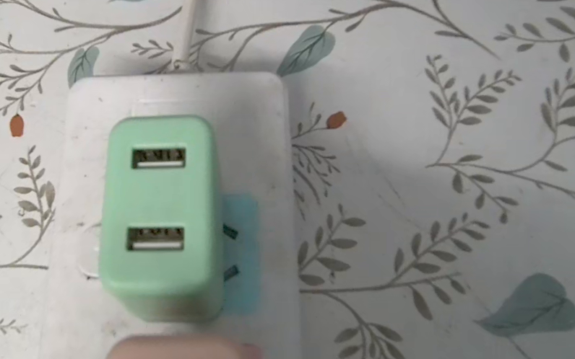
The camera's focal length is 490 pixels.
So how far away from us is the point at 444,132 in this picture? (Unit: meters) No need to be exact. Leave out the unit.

0.20

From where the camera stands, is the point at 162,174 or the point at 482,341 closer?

point at 162,174

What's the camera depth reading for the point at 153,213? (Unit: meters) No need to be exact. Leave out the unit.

0.10

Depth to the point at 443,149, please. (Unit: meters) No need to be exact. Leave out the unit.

0.20

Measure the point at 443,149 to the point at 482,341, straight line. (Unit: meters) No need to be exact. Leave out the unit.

0.06

